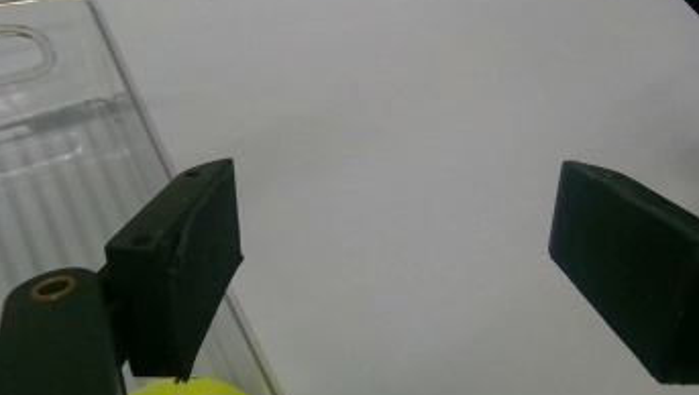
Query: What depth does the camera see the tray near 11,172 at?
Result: Approx. 0.213 m
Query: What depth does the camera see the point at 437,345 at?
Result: Approx. 0.243 m
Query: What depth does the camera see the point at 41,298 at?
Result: Approx. 0.064 m
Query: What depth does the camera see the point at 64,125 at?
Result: Approx. 0.229 m
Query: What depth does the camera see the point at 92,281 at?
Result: Approx. 0.067 m
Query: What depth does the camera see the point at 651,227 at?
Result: Approx. 0.074 m
